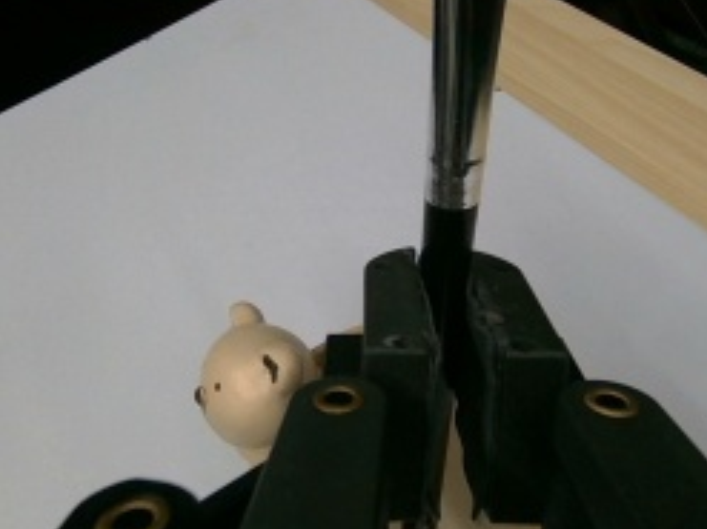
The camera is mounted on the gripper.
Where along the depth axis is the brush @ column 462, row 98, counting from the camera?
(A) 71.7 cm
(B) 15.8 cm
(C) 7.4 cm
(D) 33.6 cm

(C) 7.4 cm

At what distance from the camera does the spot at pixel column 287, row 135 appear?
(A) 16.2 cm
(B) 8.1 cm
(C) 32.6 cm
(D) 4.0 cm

(C) 32.6 cm

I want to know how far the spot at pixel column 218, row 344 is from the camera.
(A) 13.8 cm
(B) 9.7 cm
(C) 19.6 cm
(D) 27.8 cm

(A) 13.8 cm

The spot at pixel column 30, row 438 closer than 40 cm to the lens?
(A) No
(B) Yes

(B) Yes

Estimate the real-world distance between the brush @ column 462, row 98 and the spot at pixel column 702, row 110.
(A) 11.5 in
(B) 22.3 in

(A) 11.5 in

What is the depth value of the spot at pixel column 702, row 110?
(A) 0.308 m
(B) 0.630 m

(A) 0.308 m

